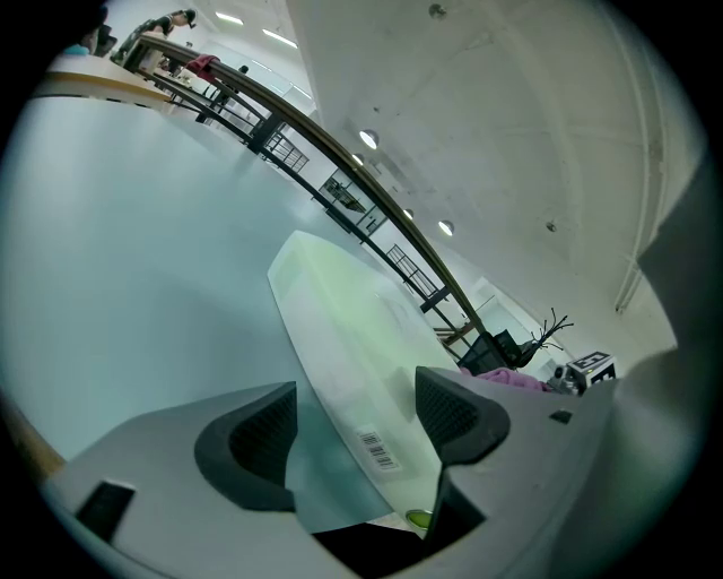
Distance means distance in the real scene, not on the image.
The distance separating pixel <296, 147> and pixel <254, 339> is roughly 669 cm.
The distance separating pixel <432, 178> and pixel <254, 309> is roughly 587 cm.
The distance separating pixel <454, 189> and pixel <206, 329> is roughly 563 cm.
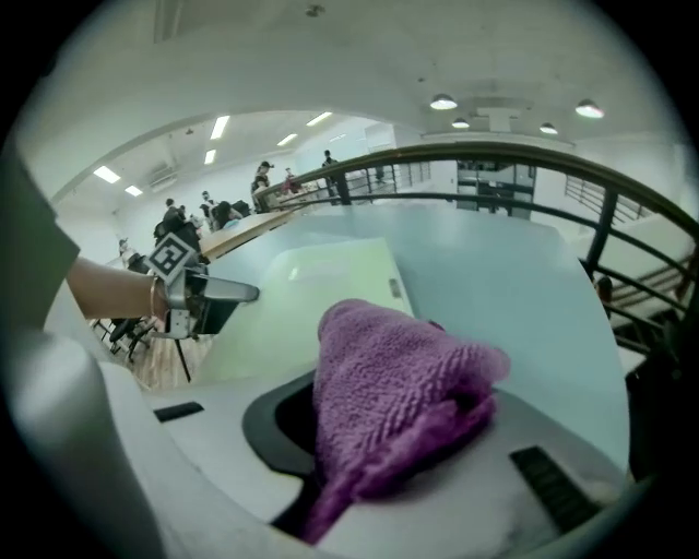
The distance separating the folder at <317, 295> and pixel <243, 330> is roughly 10 cm.
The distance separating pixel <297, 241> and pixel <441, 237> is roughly 49 cm.
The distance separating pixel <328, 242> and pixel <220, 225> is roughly 232 cm.
